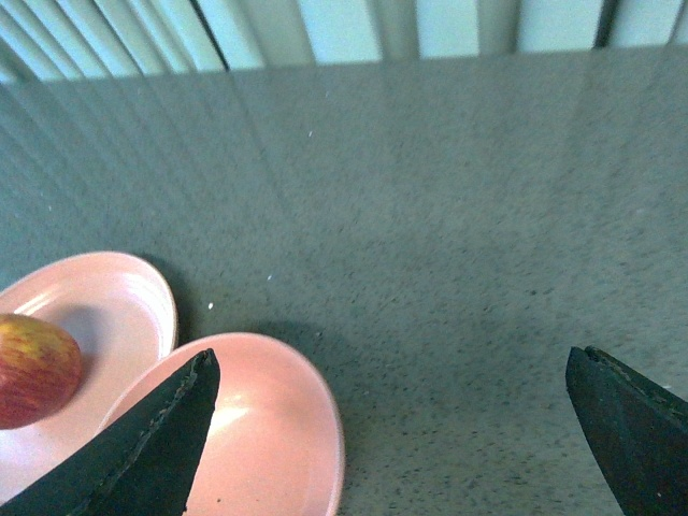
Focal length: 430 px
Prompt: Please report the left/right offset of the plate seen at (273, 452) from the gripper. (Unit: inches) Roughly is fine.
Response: 2 inches left

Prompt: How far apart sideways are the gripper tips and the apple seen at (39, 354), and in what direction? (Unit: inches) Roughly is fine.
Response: 8 inches left

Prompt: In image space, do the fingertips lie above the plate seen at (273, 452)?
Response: yes

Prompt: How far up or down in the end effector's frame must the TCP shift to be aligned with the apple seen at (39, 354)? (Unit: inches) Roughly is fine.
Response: 5 inches down

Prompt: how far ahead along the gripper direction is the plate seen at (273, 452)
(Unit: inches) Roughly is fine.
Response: 3 inches

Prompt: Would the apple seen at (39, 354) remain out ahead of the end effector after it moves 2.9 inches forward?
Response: yes

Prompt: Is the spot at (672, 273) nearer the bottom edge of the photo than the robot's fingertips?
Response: no

